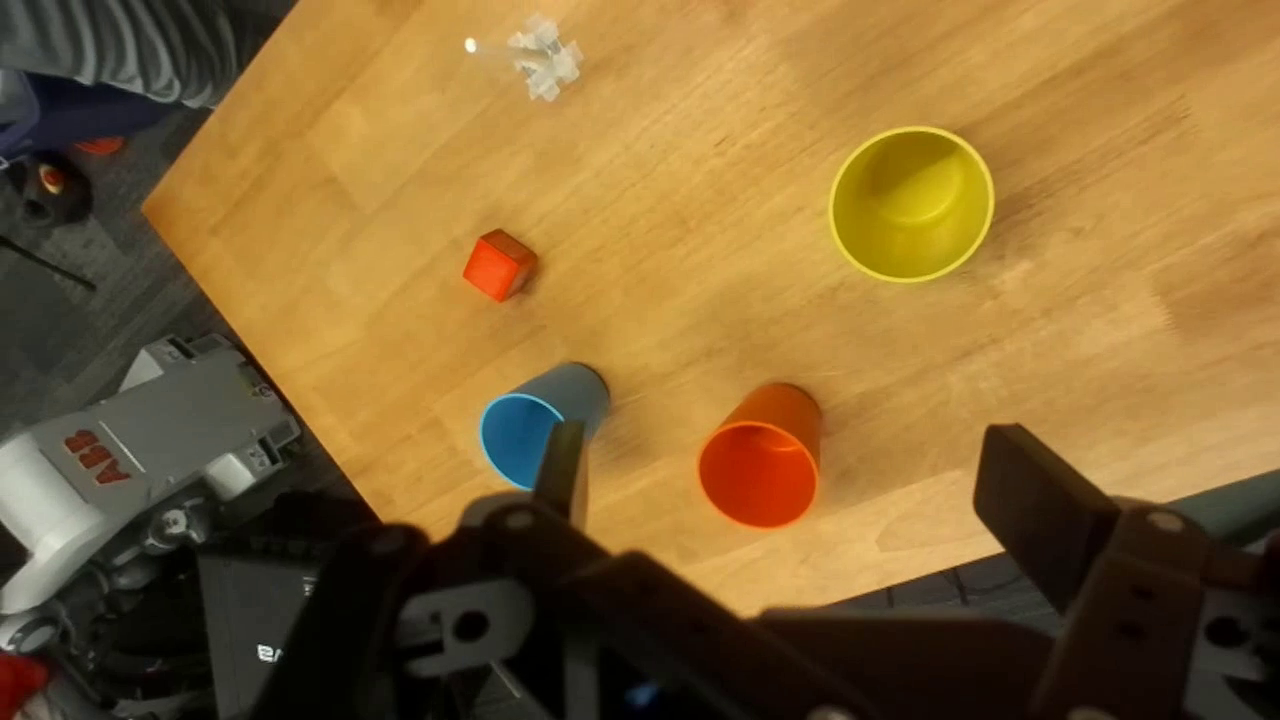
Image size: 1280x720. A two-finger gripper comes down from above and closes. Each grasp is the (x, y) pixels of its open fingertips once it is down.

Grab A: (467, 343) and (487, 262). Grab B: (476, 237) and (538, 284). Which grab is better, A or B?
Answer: B

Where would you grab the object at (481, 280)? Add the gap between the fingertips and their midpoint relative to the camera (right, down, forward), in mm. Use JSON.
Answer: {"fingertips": [[476, 208], [536, 312]], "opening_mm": 88, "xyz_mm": [-101, -77, 546]}

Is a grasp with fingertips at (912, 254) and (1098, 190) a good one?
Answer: No

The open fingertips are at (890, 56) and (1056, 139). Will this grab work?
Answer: No

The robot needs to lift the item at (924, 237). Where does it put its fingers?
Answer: [[824, 188], [1003, 206]]

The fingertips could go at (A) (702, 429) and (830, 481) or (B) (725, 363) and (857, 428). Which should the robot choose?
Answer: A

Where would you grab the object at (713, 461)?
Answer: [[701, 427], [831, 484]]

